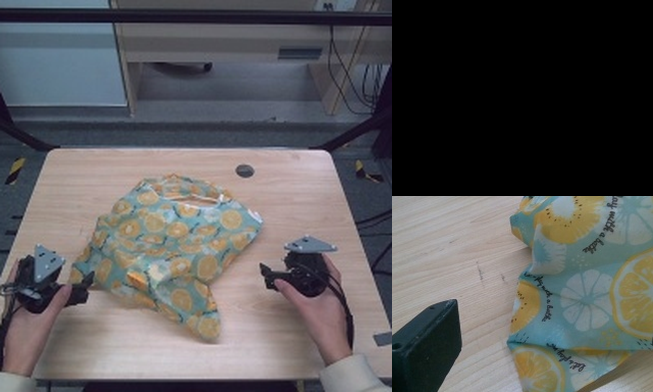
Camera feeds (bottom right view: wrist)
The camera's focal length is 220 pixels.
Tell me how far into the scene the cloth seen at (x=602, y=276) sits, measured from the camera. Estimated at 12.9 cm.
Tell me how far into the scene point (x=639, y=213) sits, measured from the camera. Estimated at 10.9 cm.
Tell me how far into the scene point (x=424, y=263) sits, measured from the camera. Estimated at 26.0 cm.
